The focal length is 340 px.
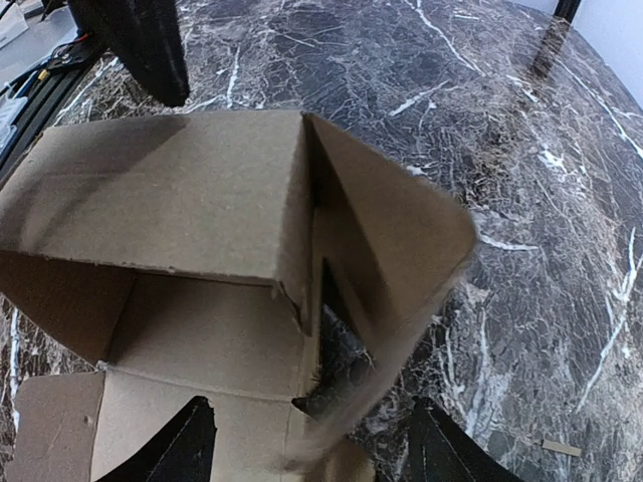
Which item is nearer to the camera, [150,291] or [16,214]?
[16,214]

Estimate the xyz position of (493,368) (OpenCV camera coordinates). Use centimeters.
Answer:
(9.6, 6.7, 15.7)

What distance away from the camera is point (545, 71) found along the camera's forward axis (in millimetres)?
303

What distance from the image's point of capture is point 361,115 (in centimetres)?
24.8

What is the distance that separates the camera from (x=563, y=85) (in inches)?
11.47

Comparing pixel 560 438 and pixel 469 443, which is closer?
pixel 469 443

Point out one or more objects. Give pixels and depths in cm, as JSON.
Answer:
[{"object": "paper box", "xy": [172, 191], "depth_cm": 8.1}, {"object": "tiny cardboard scrap", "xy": [556, 448], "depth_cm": 13.1}]

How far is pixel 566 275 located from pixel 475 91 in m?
0.18

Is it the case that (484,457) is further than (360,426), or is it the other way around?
(360,426)

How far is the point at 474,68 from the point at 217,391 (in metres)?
0.35

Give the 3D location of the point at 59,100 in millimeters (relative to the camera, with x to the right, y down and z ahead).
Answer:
(-271, -152, 280)

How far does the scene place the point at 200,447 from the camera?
0.08 m

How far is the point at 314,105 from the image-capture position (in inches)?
9.97

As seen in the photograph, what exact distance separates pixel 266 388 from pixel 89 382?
100mm

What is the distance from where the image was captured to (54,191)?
0.273ft

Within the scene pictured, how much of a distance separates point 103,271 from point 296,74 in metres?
0.22

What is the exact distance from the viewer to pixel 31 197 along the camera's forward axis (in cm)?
8.2

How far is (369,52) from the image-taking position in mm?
297
